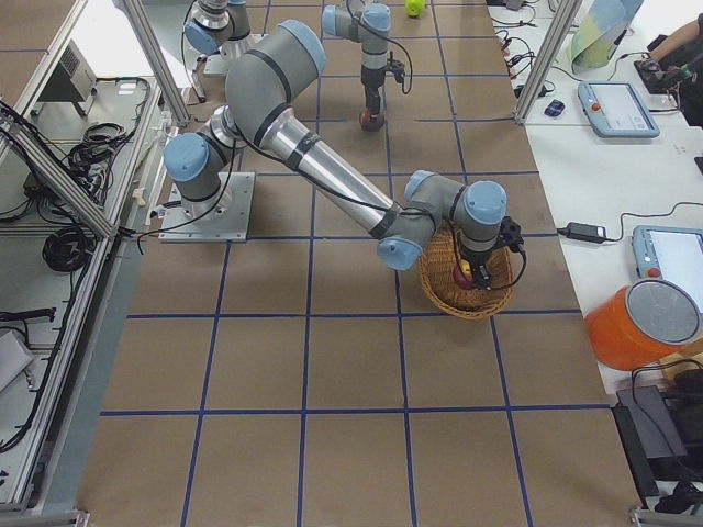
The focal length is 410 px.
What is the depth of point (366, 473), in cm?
88.4
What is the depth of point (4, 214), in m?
2.040
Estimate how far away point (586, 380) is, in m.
0.976
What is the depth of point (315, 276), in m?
1.121
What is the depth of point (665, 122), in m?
1.514
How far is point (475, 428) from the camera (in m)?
0.927
